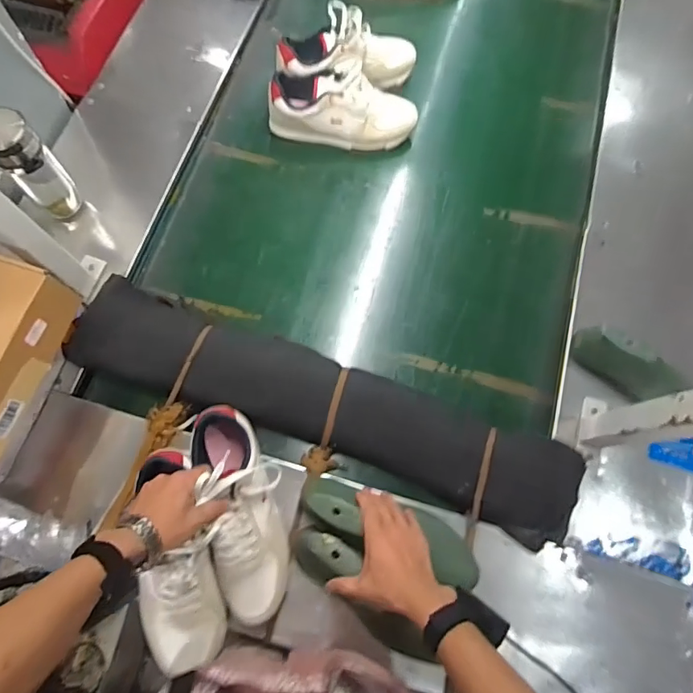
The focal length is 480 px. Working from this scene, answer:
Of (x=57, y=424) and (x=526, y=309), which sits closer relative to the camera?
(x=57, y=424)

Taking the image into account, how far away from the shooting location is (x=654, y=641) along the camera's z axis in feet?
2.201

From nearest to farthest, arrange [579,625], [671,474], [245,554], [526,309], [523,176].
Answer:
1. [245,554]
2. [579,625]
3. [671,474]
4. [526,309]
5. [523,176]

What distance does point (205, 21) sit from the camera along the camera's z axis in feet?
3.597

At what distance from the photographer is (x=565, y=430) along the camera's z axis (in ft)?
2.558

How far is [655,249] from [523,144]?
0.340 m

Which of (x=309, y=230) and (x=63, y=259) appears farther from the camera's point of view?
(x=309, y=230)

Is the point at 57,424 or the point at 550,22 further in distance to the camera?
the point at 550,22

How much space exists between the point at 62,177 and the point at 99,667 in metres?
0.989

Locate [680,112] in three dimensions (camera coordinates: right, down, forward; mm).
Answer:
(709, -497, 1022)

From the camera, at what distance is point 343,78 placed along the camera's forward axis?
891 millimetres

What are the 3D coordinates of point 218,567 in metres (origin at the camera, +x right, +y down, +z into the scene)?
(-0.169, 0.291, 0.635)

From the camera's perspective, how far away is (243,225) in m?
0.918

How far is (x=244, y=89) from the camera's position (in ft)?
3.294

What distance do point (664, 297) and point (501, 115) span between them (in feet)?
1.646

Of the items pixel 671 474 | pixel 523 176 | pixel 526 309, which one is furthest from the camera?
pixel 523 176

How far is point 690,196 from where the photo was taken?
924 mm

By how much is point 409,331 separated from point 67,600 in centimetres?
64.8

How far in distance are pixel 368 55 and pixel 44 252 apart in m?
0.688

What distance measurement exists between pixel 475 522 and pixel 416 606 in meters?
0.229

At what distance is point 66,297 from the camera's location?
0.649 m

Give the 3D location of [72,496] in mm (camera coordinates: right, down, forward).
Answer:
(-449, 246, 791)

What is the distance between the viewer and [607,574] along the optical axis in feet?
2.301
